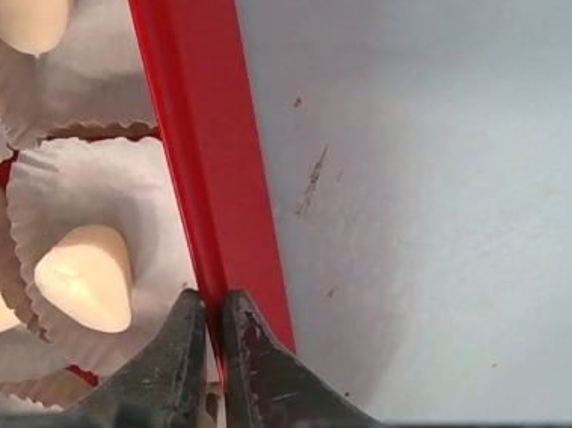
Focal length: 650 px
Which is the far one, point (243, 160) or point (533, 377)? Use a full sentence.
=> When point (243, 160) and point (533, 377) are compared by camera distance, the farther is point (533, 377).
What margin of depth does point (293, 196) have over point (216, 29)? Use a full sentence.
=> From the camera, point (293, 196) is more distant than point (216, 29) by 5.1 cm.
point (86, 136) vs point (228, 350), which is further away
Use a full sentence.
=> In this photo, of point (86, 136) and point (228, 350), the more distant one is point (86, 136).
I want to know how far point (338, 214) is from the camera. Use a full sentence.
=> The distance from the camera to point (338, 214) comes out to 20.4 cm.
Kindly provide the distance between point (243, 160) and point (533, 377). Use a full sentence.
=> As the crow flies, point (243, 160) to point (533, 377) is 12.8 cm.
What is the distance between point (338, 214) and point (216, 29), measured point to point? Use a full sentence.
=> The real-world distance between point (338, 214) and point (216, 29) is approximately 7.5 cm.
